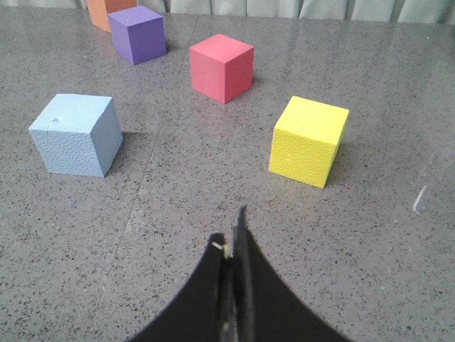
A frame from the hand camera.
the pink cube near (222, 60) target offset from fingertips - left by 0.01 metres, up by 0.04 metres, forward by 0.35 metres
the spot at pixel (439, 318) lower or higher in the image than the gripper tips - lower
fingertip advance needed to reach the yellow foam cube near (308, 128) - 0.23 metres
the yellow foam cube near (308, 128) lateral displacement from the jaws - right by 0.07 metres
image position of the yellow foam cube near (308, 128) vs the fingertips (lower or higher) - higher
